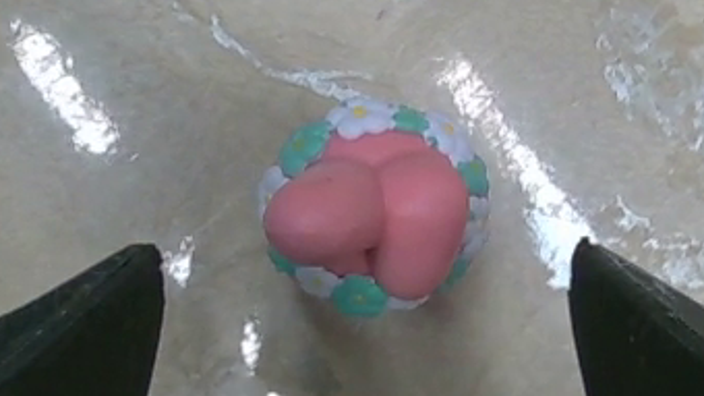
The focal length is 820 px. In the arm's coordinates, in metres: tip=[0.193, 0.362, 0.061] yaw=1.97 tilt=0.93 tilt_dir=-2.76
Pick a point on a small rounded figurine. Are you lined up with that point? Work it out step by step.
Small rounded figurine: pixel (375, 193)
Going straight down, the gripper lands at: (363, 262)
Gap right in the picture ≈ 0.001 m
Gap up in the picture ≈ 0.013 m
Picture right, in the arm's axes = (cos(yaw), sin(yaw)) = (cos(1.97), sin(1.97)) = (-0.389, 0.921)
Picture up, in the arm's axes = (-sin(yaw), cos(yaw)) = (-0.921, -0.389)
Move = gap right × picture right + gap up × picture up = 0.001 × (-0.389, 0.921) + 0.013 × (-0.921, -0.389) = (-0.012, -0.004) m
Goal = tip + move = (0.193, 0.362) + (-0.012, -0.004) = (0.181, 0.358) m
Length of the move = √((-0.012)² + (-0.004)²) = 0.013 m
Lined up (within 0.02 m)? 0.013 < 0.02, so yes
